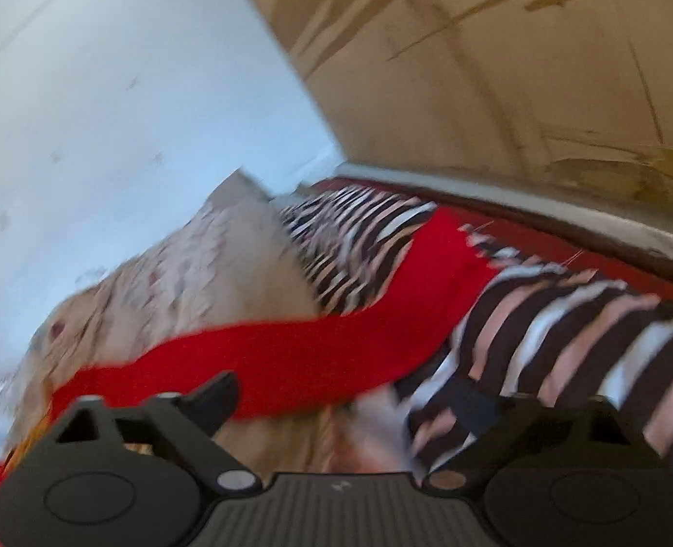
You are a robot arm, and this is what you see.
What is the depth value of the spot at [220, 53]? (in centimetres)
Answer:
112.6 centimetres
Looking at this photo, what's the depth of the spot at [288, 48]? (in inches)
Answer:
42.4 inches
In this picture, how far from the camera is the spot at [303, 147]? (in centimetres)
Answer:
131.1 centimetres
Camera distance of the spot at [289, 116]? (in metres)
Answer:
1.264 metres
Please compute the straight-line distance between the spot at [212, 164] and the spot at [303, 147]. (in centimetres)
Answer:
34.8 centimetres
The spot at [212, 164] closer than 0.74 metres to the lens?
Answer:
no
